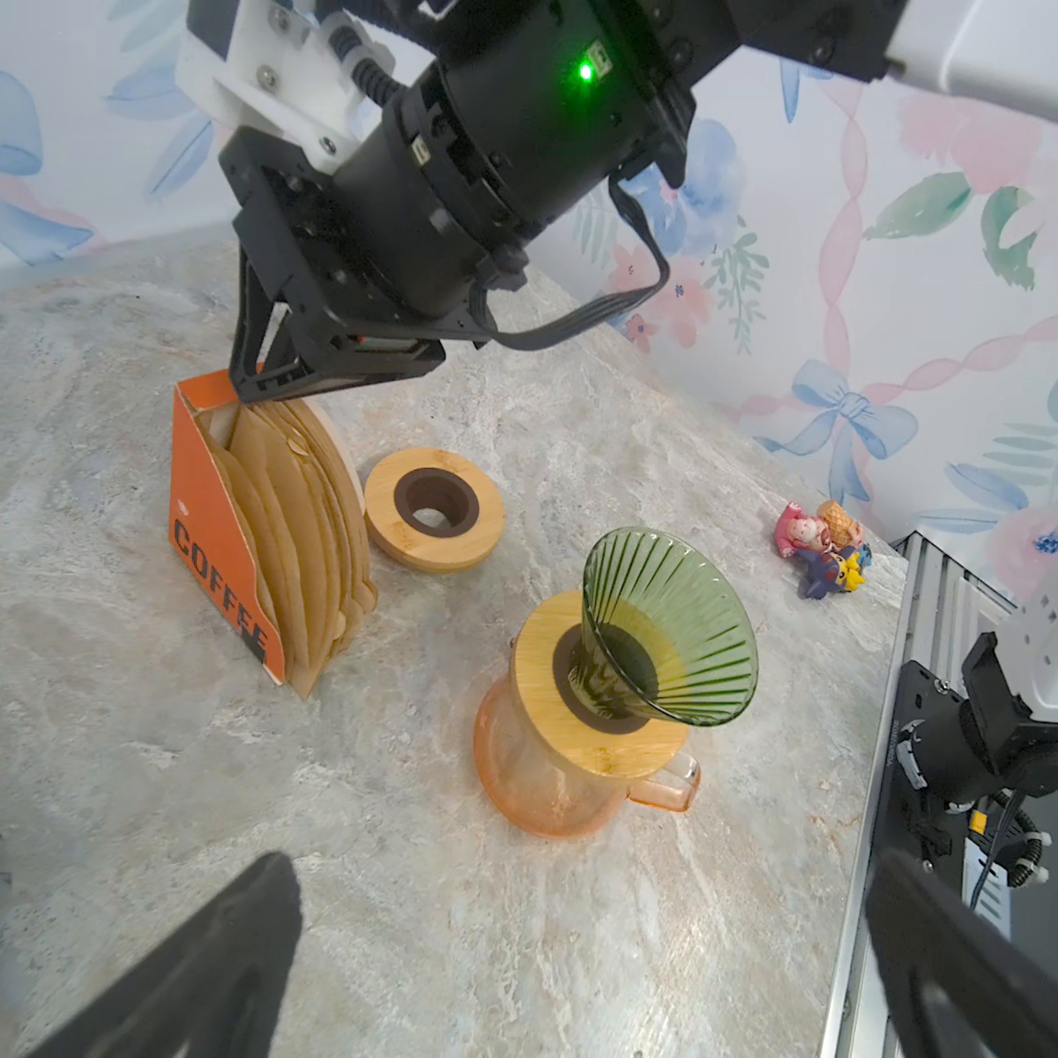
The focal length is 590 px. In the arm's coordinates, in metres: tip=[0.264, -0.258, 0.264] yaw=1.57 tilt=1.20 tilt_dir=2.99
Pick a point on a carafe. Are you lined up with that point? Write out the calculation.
Carafe: pixel (546, 792)
Where the gripper would land if lowered straight down: (389, 1022)
Error right in the picture ≈ 0.073 m
Error up in the picture ≈ 0.109 m
Picture right, in the arm's axes = (cos(yaw), sin(yaw)) = (cos(1.57), sin(1.57)) = (0.001, 1.000)
Picture up, in the arm's axes = (-sin(yaw), cos(yaw)) = (-1.000, 0.001)
Move = error right × picture right + error up × picture up = 0.073 × (0.001, 1.000) + 0.109 × (-1.000, 0.001) = (-0.109, 0.073) m
Target = tip + move = (0.264, -0.258) + (-0.109, 0.073) = (0.155, -0.185) m
Distance to move = √((-0.109)² + 0.073²) = 0.131 m
Lined up (within 0.02 m)? 0.131 ≥ 0.02, so no
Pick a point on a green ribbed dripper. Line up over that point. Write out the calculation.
Green ribbed dripper: pixel (681, 623)
Where the gripper would land if lowered straight down: (389, 1022)
Error right in the picture ≈ 0.102 m
Error up in the picture ≈ 0.147 m
Picture right, in the arm's axes = (cos(yaw), sin(yaw)) = (cos(1.57), sin(1.57)) = (0.001, 1.000)
Picture up, in the arm's axes = (-sin(yaw), cos(yaw)) = (-1.000, 0.001)
Move = error right × picture right + error up × picture up = 0.102 × (0.001, 1.000) + 0.147 × (-1.000, 0.001) = (-0.147, 0.102) m
Target = tip + move = (0.264, -0.258) + (-0.147, 0.102) = (0.117, -0.156) m
Distance to move = √((-0.147)² + 0.102²) = 0.179 m
Lined up before moving (within 0.02 m)? 0.179 ≥ 0.02, so no
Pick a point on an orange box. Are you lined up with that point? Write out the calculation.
Orange box: pixel (212, 512)
Where the gripper would land if lowered straight down: (389, 1022)
Error right in the picture ≈ -0.136 m
Error up in the picture ≈ 0.189 m
Picture right, in the arm's axes = (cos(yaw), sin(yaw)) = (cos(1.57), sin(1.57)) = (0.001, 1.000)
Picture up, in the arm's axes = (-sin(yaw), cos(yaw)) = (-1.000, 0.001)
Move = error right × picture right + error up × picture up = -0.136 × (0.001, 1.000) + 0.189 × (-1.000, 0.001) = (-0.189, -0.136) m
Target = tip + move = (0.264, -0.258) + (-0.189, -0.136) = (0.075, -0.394) m
Distance to move = √((-0.189)² + (-0.136)²) = 0.233 m
Lined up (within 0.02 m)? 0.233 ≥ 0.02, so no
